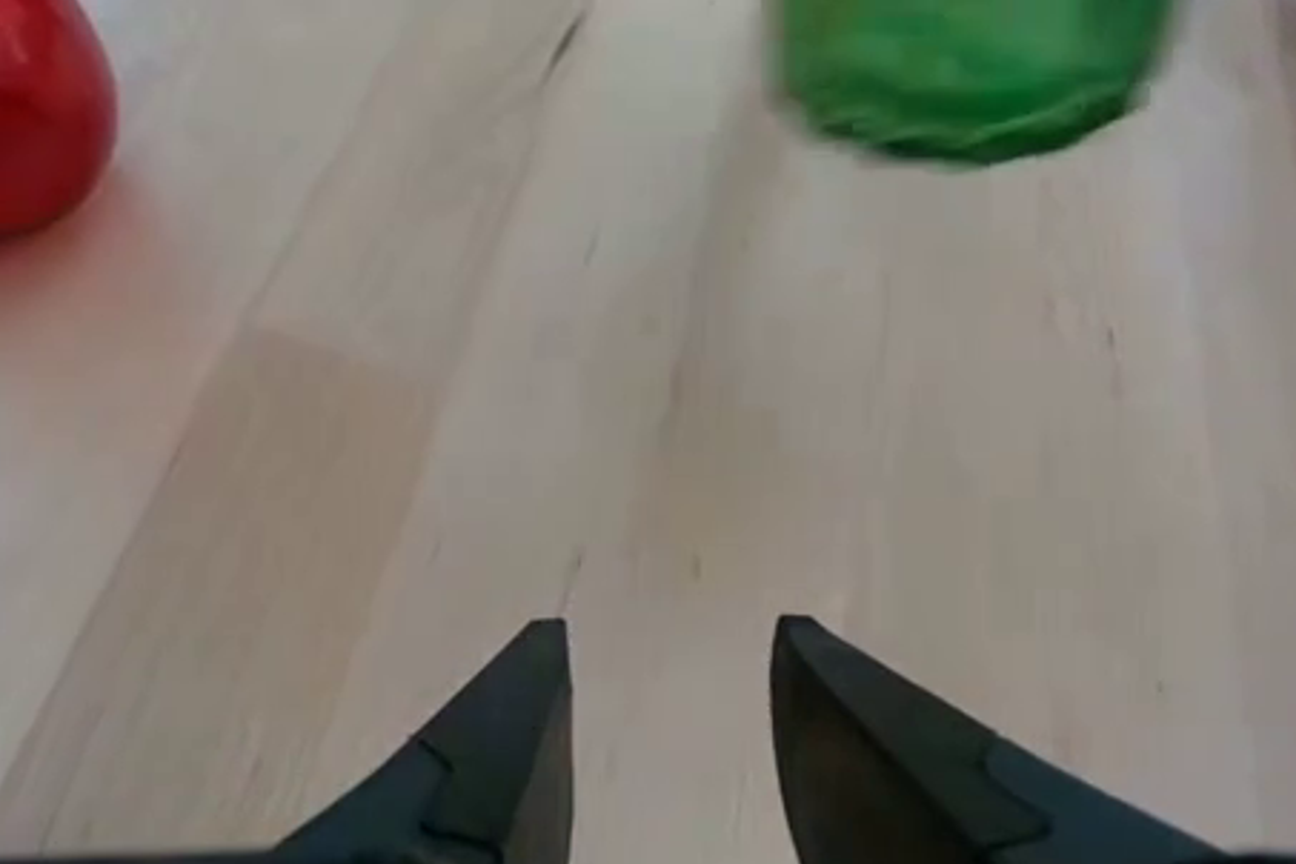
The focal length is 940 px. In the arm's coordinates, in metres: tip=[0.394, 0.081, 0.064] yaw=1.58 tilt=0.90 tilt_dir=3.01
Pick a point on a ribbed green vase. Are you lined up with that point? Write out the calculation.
Ribbed green vase: at (962, 78)
Where the gripper would land if lowered vertically: (572, 805)
Error right in the image ≈ 0.121 m
Error up in the image ≈ 0.222 m
Image right, in the arm's axes = (cos(yaw), sin(yaw)) = (cos(1.58), sin(1.58)) = (-0.009, 1.000)
Image up, in the arm's axes = (-sin(yaw), cos(yaw)) = (-1.000, -0.009)
Move = error right * image right + error up * image up = 0.121 * (-0.009, 1.000) + 0.222 * (-1.000, -0.009) = (-0.223, 0.119) m
New position = tip + move = (0.394, 0.081) + (-0.223, 0.119) = (0.171, 0.200) m
Distance to move = sqrt((-0.223)^2 + 0.119^2) = 0.253 m
Lined up (within 0.02 m)? 0.253 >= 0.02, so no
